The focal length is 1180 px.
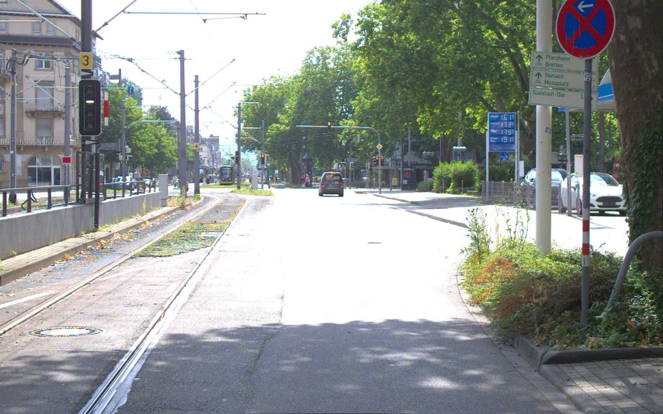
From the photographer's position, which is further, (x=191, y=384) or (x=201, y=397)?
(x=191, y=384)

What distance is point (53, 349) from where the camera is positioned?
33.0ft

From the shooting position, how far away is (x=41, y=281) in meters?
16.5

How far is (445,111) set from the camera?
246 ft

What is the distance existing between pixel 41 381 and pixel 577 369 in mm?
4079

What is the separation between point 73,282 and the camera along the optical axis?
16.5 metres

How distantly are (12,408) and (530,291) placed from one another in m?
5.60

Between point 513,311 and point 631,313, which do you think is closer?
point 631,313

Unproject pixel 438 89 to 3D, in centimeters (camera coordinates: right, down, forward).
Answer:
(657, -676, 7103)

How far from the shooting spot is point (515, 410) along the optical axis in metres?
7.90

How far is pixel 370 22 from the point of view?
71.9 metres

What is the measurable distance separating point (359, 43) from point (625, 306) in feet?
204

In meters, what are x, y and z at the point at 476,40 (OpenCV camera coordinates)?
(8.58, -9.45, 69.15)

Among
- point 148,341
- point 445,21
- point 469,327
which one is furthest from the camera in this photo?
point 445,21

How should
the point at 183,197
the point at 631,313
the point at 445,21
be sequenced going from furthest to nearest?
the point at 445,21 → the point at 183,197 → the point at 631,313

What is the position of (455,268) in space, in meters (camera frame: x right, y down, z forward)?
(2.14, 1.11, 20.11)

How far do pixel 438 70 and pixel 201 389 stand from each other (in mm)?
64111

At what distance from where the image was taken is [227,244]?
25748mm

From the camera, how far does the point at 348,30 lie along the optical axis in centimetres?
7213

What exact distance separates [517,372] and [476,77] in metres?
60.4

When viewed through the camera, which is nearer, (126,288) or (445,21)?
(126,288)

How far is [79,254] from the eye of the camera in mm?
21374

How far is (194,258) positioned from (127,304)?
7.40 meters
